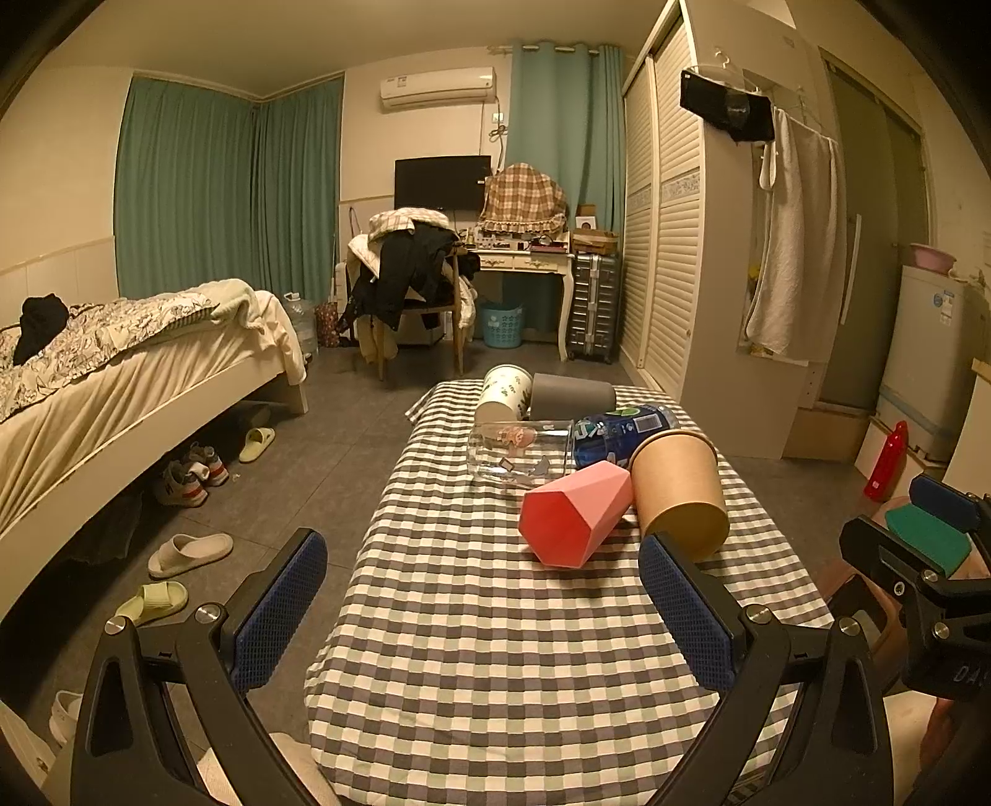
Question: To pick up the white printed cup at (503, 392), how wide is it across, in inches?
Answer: 2.4 inches.

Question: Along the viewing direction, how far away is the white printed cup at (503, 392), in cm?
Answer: 44.8 centimetres.

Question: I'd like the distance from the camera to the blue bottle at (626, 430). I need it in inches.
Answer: 14.0 inches.

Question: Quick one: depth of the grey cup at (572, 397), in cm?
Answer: 44.4 centimetres.

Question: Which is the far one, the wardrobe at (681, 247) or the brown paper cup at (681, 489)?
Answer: The wardrobe.

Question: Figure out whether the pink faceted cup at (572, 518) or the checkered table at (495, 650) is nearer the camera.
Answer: The checkered table.

